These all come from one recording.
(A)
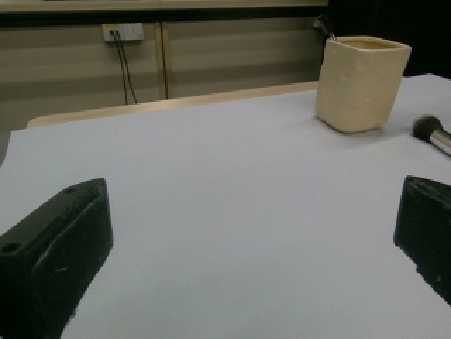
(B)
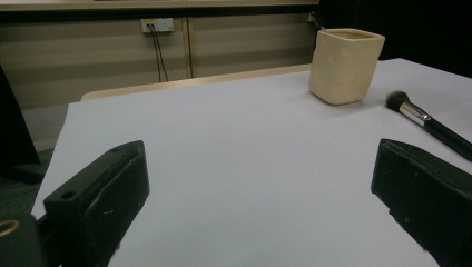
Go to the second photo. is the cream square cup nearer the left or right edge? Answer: right
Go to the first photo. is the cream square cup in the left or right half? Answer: right
